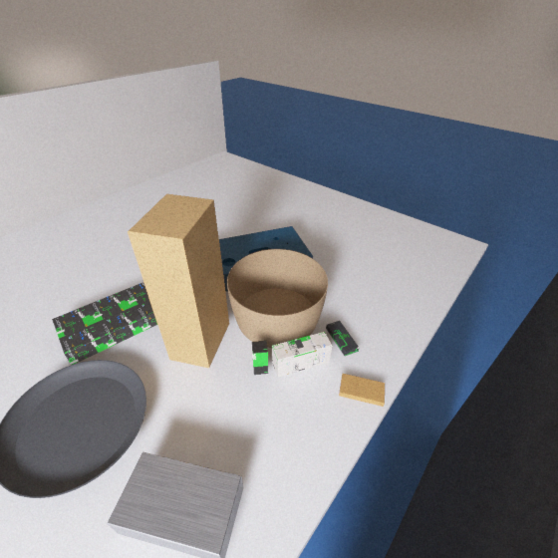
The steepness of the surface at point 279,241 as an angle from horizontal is 2 degrees.
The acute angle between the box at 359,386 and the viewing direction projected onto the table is 76 degrees.
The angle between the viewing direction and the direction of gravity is 49 degrees.
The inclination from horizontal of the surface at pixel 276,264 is 85 degrees.
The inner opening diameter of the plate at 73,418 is 18.3 centimetres.
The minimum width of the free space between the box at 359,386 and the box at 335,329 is 3.9 centimetres.
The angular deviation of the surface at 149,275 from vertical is 0 degrees.
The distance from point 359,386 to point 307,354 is 9.0 centimetres.
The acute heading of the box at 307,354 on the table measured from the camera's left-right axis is 19 degrees.
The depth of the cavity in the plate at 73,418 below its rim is 1.7 centimetres.
